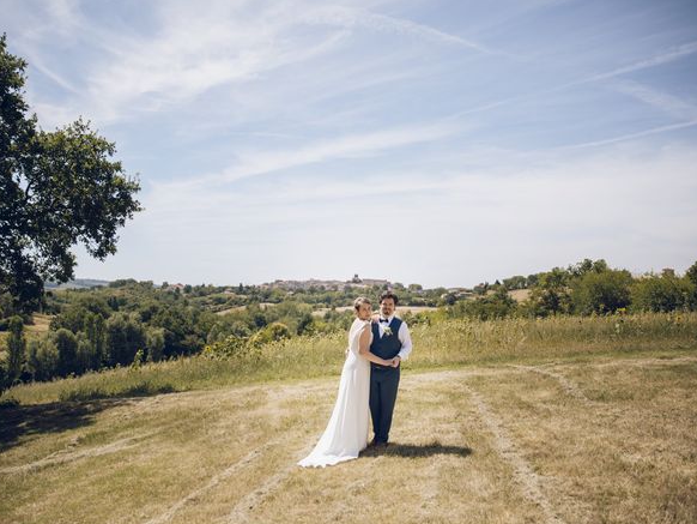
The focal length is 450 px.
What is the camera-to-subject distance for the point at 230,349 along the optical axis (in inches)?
785

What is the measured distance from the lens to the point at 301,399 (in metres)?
13.0

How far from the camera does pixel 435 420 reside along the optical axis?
32.4ft

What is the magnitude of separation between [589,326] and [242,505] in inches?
609

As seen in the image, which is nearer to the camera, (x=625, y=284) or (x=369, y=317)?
(x=369, y=317)

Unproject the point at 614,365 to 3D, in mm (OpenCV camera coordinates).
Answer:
(7934, 3077, 13472)

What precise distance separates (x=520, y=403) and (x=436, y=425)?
2399 mm

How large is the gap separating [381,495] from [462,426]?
3.39 meters

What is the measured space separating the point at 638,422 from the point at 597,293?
42.7 m

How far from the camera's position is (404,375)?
15.1 m

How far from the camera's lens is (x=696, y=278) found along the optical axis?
36.6 m

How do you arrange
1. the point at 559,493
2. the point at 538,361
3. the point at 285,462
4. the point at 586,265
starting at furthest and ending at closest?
the point at 586,265 > the point at 538,361 > the point at 285,462 > the point at 559,493

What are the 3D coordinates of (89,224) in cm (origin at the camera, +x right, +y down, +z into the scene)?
(-1030, -146, 1785)

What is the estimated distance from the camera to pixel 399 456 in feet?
25.8

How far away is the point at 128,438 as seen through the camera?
458 inches

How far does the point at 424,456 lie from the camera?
7748mm

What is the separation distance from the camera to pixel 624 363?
13537mm

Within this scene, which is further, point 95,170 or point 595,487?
point 95,170

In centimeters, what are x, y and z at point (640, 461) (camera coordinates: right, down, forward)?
(439, 300, 680)

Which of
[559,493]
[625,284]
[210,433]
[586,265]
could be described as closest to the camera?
[559,493]

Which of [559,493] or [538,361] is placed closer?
[559,493]

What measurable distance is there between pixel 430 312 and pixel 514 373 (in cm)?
4798

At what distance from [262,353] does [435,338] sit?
743 cm
